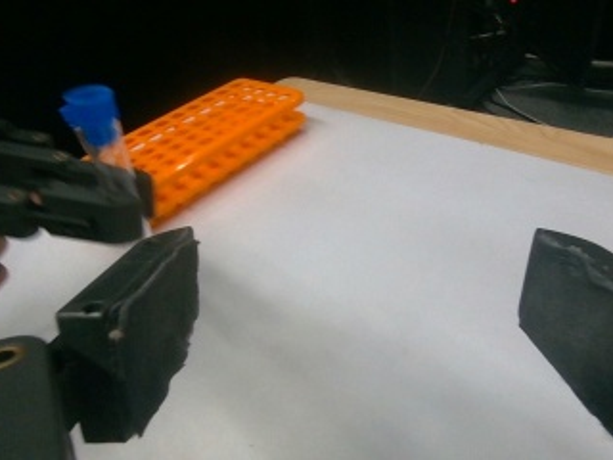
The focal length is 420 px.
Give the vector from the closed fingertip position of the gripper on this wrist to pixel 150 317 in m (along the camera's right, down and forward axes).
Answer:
(-0.039, 0.009, -0.040)

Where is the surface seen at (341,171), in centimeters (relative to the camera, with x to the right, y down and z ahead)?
(3.6, -6.0, 42.4)

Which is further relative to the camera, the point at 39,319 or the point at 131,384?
the point at 39,319

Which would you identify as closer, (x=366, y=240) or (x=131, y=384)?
(x=131, y=384)

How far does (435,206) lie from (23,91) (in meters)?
0.75

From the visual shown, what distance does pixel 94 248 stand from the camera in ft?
1.31

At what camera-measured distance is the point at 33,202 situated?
173mm

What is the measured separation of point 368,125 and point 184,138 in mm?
209

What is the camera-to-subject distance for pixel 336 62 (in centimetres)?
165.5

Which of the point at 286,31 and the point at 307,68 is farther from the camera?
the point at 307,68

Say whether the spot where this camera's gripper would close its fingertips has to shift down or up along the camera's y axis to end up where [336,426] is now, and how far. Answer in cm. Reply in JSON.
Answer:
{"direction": "down", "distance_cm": 10.3}

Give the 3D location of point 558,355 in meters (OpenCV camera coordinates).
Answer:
(0.051, 0.025, 0.082)

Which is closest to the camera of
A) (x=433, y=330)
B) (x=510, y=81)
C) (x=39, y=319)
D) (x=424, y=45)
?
(x=433, y=330)

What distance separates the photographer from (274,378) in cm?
26.1

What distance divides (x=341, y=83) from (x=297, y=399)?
5.200ft

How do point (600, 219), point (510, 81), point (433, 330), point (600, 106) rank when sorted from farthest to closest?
point (510, 81)
point (600, 106)
point (600, 219)
point (433, 330)

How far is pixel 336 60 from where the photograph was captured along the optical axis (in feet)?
5.40

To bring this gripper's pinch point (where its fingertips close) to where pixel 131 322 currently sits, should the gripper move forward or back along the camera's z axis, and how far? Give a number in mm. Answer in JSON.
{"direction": "back", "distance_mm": 46}

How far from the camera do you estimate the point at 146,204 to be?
7.56 inches

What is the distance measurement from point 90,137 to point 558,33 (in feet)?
6.16

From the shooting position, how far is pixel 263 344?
11.10 inches

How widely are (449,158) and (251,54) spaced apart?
109.2cm

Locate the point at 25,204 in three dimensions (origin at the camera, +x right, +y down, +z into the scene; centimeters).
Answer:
(-11.3, -1.1, 17.0)

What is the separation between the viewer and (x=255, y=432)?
237mm

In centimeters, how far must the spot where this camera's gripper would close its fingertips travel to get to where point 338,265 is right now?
21.4

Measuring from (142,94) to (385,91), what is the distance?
97.9 centimetres

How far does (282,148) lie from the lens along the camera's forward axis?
1.584ft
